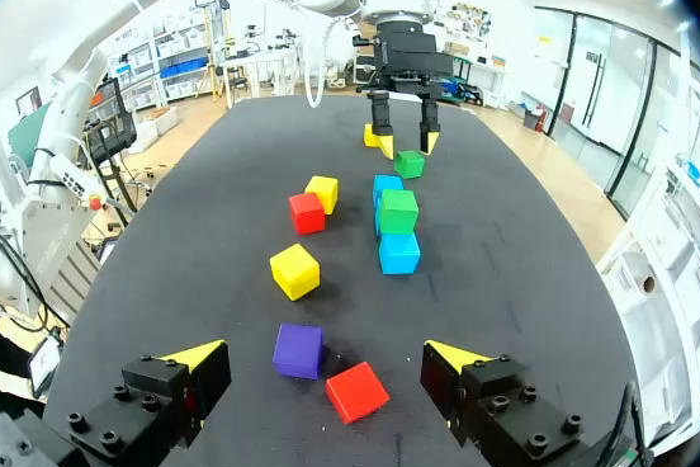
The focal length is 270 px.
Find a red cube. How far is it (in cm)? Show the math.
Position in the image: (306, 206)
Opposite edges: (303, 194), (312, 231)
Span in pixels = sqrt((312 - 303)**2 + (231 - 194)**2) = 38 px
Real span ~ 4.0 cm
Distance = focal length * real span / span in pixels = 270 * 4.0 / 38 = 28.4 cm
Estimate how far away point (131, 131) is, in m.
1.327
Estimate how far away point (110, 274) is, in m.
0.236
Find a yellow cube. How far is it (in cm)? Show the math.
Position in the image: (294, 269)
Opposite edges: (284, 252), (308, 291)
Span in pixels = sqrt((308 - 284)**2 + (291 - 252)**2) = 46 px
Real span ~ 3.9 cm
Distance = focal length * real span / span in pixels = 270 * 3.9 / 46 = 22.9 cm
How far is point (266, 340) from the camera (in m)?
0.203
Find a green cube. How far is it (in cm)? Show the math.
Position in the image: (398, 203)
Opposite edges: (398, 190), (398, 234)
Span in pixels = 234 - 190 = 44 px
Real span ~ 3.9 cm
Distance = focal length * real span / span in pixels = 270 * 3.9 / 44 = 23.9 cm
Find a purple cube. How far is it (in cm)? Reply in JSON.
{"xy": [297, 352], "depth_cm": 16.7}
